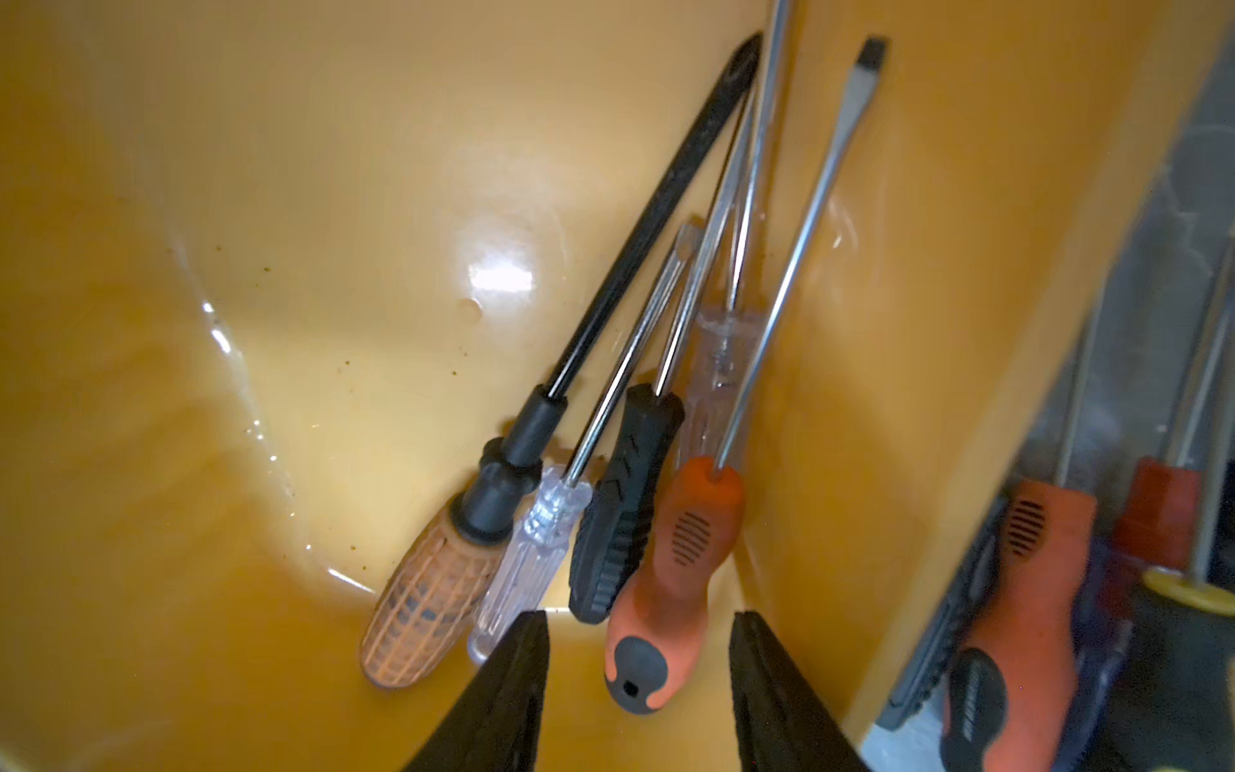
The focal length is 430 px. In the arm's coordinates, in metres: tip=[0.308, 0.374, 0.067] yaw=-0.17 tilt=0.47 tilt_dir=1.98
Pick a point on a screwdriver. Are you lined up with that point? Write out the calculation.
Screwdriver: pixel (448, 567)
Spot straight below the gripper: (651, 586)
Offset right in the image ≈ -0.056 m
Offset up in the image ≈ 0.002 m
Image right, in the arm's axes = (cos(yaw), sin(yaw)) = (cos(-0.17), sin(-0.17)) = (0.986, -0.169)
Image up, in the arm's axes = (-sin(yaw), cos(yaw)) = (0.169, 0.986)
Move = offset right × image right + offset up × image up = -0.056 × (0.986, -0.169) + 0.002 × (0.169, 0.986) = (-0.055, 0.011) m
Target = tip + move = (0.308, 0.374) + (-0.055, 0.011) = (0.253, 0.385) m
Distance to move = √((-0.055)² + 0.011²) = 0.056 m
Lined up (within 0.02 m)? 0.056 ≥ 0.02, so no
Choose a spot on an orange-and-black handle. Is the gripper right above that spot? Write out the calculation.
Orange-and-black handle: pixel (1014, 671)
Spot straight below the gripper: (651, 586)
Offset right in the image ≈ 0.090 m
Offset up in the image ≈ -0.017 m
Image right, in the arm's axes = (cos(yaw), sin(yaw)) = (cos(-0.17), sin(-0.17)) = (0.986, -0.169)
Image up, in the arm's axes = (-sin(yaw), cos(yaw)) = (0.169, 0.986)
Move = offset right × image right + offset up × image up = 0.090 × (0.986, -0.169) + (-0.017) × (0.169, 0.986) = (0.086, -0.032) m
Target = tip + move = (0.308, 0.374) + (0.086, -0.032) = (0.394, 0.342) m
Distance to move = √(0.086² + (-0.032)²) = 0.092 m
Lined up (within 0.02 m)? 0.092 ≥ 0.02, so no
